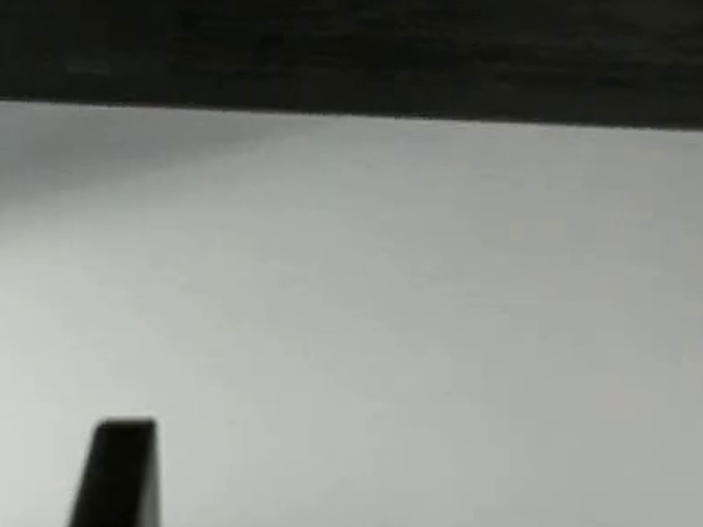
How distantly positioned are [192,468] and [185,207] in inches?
15.09

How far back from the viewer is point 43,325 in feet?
3.067

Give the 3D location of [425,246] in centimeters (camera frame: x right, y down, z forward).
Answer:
(5.8, -1.3, 107.0)

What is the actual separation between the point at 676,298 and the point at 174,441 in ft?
1.353

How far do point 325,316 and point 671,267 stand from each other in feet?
0.932

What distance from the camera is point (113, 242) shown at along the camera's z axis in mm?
1058

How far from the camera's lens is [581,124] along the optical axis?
4.646 feet

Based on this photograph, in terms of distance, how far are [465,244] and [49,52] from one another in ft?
2.011

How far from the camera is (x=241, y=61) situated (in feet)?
4.734

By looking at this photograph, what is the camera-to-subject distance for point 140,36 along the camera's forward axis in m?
1.442

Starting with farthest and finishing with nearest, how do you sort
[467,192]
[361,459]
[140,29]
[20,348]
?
1. [140,29]
2. [467,192]
3. [20,348]
4. [361,459]

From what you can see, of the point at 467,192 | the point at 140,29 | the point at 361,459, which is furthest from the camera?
the point at 140,29

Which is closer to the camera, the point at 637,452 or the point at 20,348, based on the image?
the point at 637,452

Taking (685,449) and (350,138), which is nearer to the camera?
(685,449)

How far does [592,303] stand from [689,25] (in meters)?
0.494

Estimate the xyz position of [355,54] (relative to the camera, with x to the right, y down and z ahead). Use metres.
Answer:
(0.002, -0.223, 1.427)

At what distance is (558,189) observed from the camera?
3.864ft

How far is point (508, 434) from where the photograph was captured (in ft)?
2.747

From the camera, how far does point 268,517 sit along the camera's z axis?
75.2cm

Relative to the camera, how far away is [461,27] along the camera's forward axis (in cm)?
140.4

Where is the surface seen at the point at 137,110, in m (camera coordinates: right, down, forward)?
(-0.220, -0.156, 1.337)

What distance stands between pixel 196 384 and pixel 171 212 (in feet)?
0.914

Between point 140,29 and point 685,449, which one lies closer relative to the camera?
point 685,449
